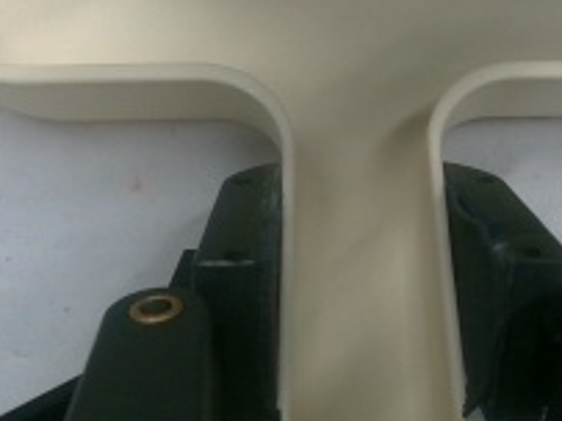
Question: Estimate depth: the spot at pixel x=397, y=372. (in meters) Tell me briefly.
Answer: The estimated depth of the spot at pixel x=397, y=372 from the camera is 0.095 m.

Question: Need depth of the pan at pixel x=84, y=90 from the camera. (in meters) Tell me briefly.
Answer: From where the picture was taken, the pan at pixel x=84, y=90 is about 0.099 m away.

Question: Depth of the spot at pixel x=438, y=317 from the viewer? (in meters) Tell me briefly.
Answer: The z-distance from the camera to the spot at pixel x=438, y=317 is 0.094 m.

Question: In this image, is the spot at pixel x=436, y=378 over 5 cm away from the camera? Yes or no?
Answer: Yes.

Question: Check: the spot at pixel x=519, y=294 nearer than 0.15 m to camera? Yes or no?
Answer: Yes.

